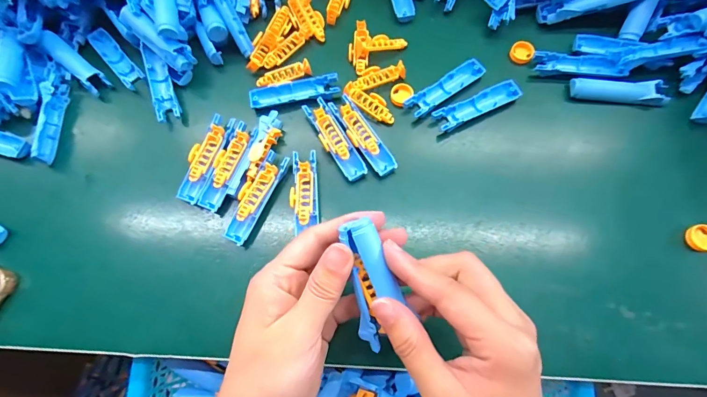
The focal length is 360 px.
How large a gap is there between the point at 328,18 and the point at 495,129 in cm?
18.3

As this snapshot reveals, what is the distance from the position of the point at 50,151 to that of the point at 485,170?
0.376 meters

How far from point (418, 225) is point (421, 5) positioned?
0.209m

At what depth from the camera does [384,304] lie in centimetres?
19.0

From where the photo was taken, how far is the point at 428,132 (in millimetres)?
320

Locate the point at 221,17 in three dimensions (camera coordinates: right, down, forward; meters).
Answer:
(-0.116, -0.159, 0.319)

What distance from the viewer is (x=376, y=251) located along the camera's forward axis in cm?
19.6

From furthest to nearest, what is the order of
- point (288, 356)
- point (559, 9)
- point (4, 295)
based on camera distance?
point (559, 9) → point (4, 295) → point (288, 356)

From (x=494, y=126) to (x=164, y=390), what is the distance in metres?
0.371

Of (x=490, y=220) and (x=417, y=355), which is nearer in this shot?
(x=417, y=355)

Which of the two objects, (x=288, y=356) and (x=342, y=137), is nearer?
(x=288, y=356)

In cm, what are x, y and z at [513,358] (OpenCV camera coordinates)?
(7.1, 7.1, 16.2)

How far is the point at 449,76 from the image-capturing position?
12.36 inches

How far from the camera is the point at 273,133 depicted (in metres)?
0.297

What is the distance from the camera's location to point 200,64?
33.3 centimetres

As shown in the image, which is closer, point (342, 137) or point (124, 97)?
point (342, 137)

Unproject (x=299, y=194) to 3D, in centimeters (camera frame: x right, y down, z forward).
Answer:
(-4.2, -0.3, 28.1)

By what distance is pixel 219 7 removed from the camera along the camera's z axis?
1.046 feet

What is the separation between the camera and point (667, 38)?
0.997ft

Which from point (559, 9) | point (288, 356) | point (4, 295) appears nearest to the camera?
point (288, 356)

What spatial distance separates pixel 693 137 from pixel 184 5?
1.455ft

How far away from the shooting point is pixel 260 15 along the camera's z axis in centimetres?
34.7
